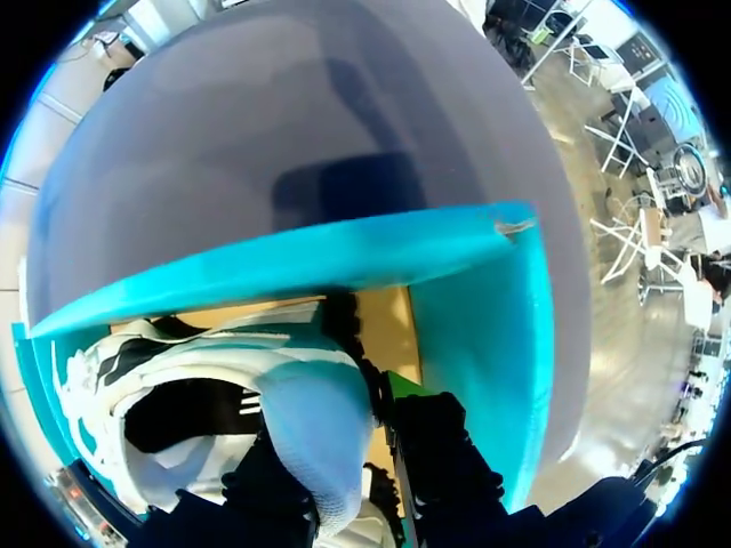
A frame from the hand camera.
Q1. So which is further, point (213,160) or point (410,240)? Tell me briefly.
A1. That would be point (213,160).

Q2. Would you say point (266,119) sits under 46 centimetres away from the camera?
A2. yep

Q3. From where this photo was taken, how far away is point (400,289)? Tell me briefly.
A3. Its depth is about 18.3 centimetres.

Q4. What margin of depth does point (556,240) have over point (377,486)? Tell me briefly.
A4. Roughly 3.0 centimetres farther from the camera.

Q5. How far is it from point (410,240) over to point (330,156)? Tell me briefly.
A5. Close to 17.5 centimetres.

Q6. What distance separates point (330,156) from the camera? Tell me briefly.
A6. The camera is 18.8 centimetres from point (330,156).

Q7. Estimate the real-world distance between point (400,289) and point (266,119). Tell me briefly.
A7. approx 20.7 centimetres

